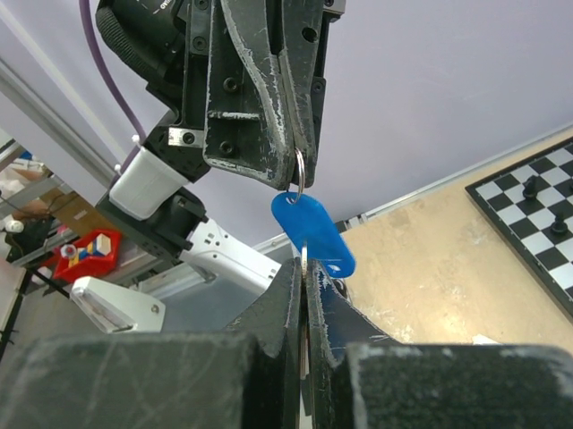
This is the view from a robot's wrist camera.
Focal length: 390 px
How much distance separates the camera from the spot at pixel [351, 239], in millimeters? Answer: 821 millimeters or so.
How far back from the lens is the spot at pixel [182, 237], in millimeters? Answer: Maybe 538 millimeters.
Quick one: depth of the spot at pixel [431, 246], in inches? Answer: It's 28.5 inches away.
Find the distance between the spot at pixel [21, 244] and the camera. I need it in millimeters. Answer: Roughly 1428 millimeters.
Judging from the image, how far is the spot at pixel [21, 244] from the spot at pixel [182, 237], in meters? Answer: Best guess: 1.200 meters.
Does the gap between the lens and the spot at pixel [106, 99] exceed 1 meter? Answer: No
